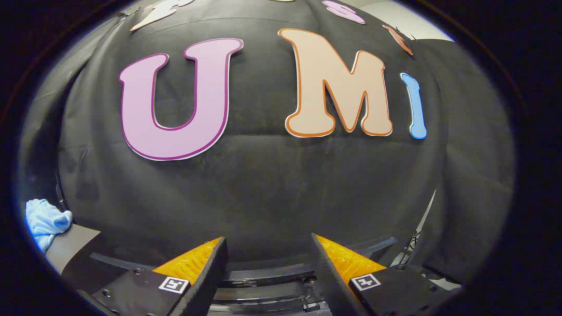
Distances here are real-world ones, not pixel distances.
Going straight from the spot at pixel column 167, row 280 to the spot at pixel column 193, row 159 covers 29.4 cm.
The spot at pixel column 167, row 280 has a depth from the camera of 4.7 cm.
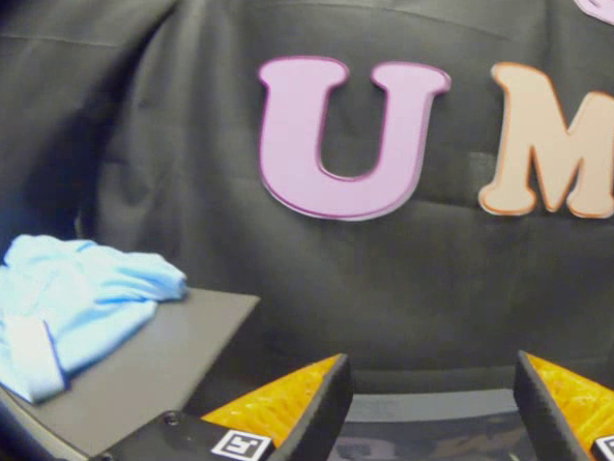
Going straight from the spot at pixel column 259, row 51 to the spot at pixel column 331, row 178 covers 29.9 cm.
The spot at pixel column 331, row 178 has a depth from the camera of 53.8 cm.
